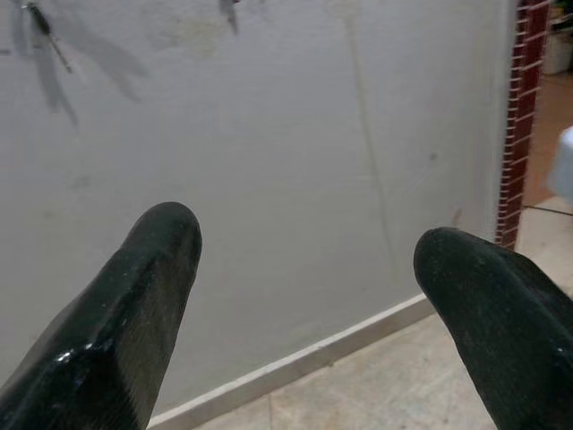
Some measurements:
Seen from the camera, which is farther off, pixel column 314, row 85 or pixel column 455, row 296?
Answer:
Pixel column 314, row 85, by depth.
Seen from the camera, which is farther off, pixel column 501, row 176 or pixel column 295, row 68?
Answer:
Pixel column 501, row 176, by depth.
Seen from the camera, which is farther off, pixel column 196, row 90 or pixel column 421, row 383?
Answer:
Pixel column 421, row 383, by depth.
Estimate depth: pixel column 148, row 96. I need it in millimetres.
Answer:
520 mm, roughly.
